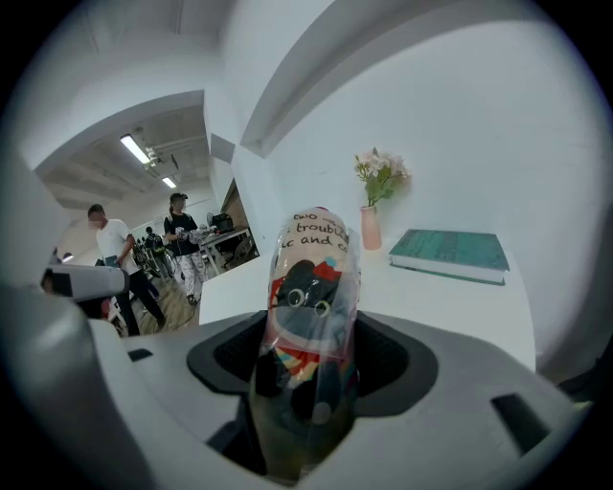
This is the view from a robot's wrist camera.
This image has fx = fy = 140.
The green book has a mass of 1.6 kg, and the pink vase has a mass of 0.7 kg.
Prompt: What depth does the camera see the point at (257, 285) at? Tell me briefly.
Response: Somewhere near 39.9cm.

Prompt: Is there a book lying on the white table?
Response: Yes, there is.

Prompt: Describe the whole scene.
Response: A gripper holds a clear-wrapped item with a cartoon character and printed words on it, in front of a white table. On the table are a green book and a pink vase of flowers against a white wall. To the left, people stand in a room with ceiling lights and some equipment.

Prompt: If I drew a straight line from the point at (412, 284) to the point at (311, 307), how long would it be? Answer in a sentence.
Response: It's about 26.1cm.

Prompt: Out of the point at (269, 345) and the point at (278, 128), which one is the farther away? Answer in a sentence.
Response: The point at (278, 128) is deeper.

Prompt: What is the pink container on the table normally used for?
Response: Holding flowers

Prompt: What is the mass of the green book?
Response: 1.6 kg

